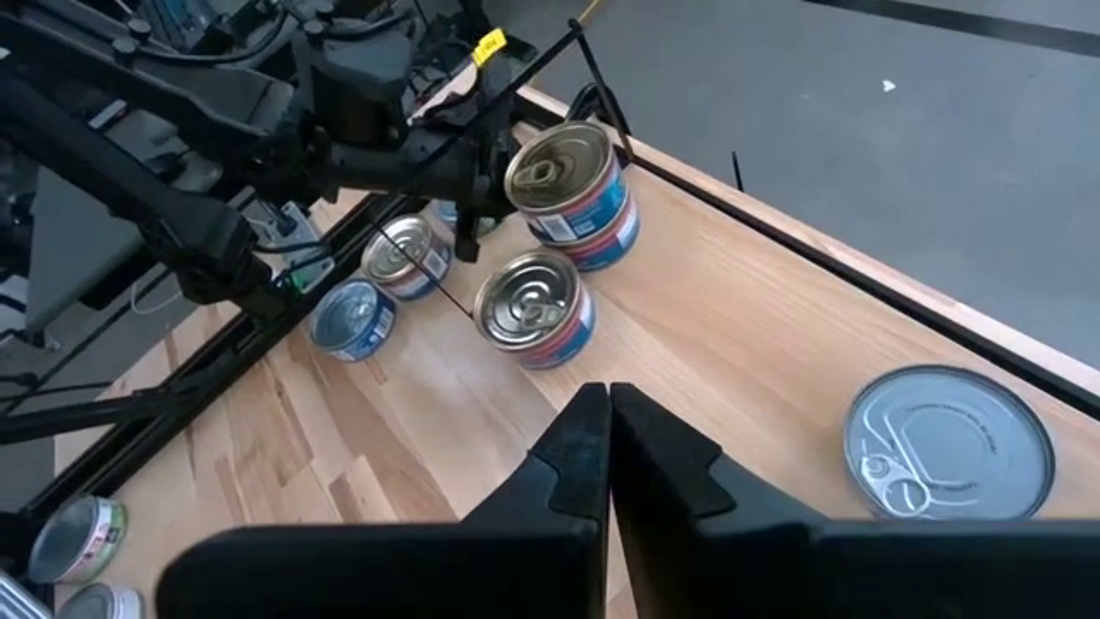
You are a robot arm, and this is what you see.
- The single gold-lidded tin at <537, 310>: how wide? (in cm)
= 7.8
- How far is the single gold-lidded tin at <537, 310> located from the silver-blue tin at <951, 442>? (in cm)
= 25.7
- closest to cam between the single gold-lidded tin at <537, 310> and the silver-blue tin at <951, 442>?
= silver-blue tin
